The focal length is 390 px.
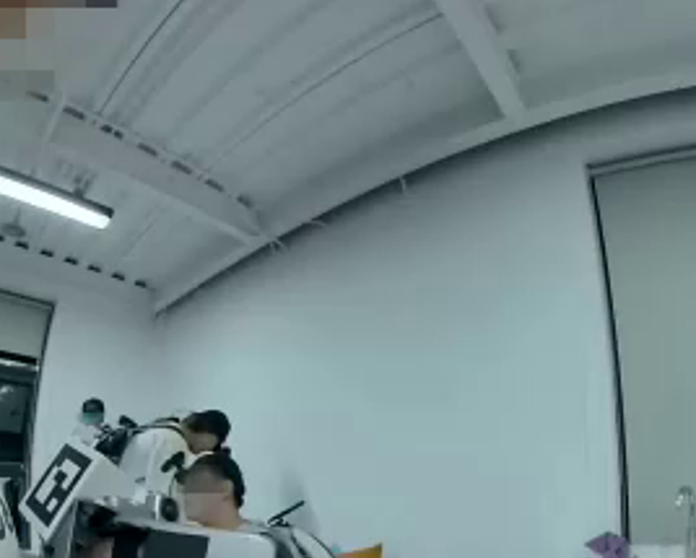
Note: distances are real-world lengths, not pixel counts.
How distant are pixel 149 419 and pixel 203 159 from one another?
93.50 inches

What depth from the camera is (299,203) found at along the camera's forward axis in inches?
104.97

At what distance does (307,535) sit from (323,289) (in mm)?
1450

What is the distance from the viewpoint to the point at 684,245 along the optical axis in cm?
128.3

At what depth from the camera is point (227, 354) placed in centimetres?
300.9

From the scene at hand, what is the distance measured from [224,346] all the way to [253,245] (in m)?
0.767

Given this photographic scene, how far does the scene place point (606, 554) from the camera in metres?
0.801

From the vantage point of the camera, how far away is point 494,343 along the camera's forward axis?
1.527m

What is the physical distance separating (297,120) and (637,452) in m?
2.271

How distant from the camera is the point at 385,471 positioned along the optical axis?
164.4cm

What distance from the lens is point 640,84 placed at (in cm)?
139.9

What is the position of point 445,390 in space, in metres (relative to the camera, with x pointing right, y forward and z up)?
(0.398, 1.598, -0.462)

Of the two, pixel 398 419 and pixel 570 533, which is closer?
pixel 570 533

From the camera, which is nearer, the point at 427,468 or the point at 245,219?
the point at 427,468

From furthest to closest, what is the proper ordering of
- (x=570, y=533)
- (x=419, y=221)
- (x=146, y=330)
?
1. (x=146, y=330)
2. (x=419, y=221)
3. (x=570, y=533)

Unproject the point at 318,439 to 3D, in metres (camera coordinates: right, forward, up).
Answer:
(-0.190, 2.021, -0.822)

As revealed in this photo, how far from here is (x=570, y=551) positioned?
3.136 ft

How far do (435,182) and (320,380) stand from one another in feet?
4.017

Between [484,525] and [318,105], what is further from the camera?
[318,105]

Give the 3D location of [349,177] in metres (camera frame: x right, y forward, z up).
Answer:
(-0.004, 2.393, 0.571)

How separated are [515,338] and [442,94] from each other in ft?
4.112

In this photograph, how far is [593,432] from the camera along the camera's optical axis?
1095 mm

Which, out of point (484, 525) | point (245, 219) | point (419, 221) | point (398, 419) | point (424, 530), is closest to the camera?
point (484, 525)
